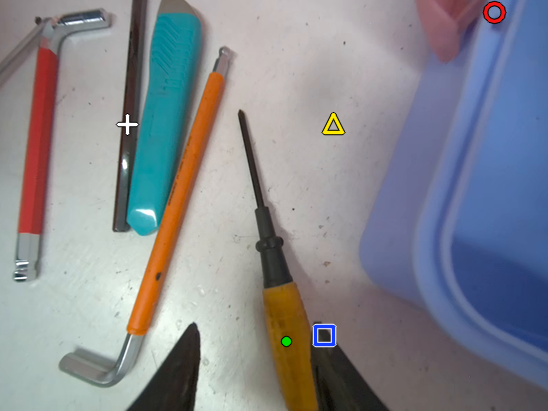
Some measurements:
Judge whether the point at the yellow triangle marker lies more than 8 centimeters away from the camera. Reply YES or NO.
YES

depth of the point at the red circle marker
About 8.5 centimeters

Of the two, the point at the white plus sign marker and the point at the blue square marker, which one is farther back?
The point at the white plus sign marker

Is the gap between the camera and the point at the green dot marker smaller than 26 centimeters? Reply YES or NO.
YES

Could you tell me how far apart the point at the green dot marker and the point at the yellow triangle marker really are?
About 12.5 centimeters

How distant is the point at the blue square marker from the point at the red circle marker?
About 11.8 centimeters

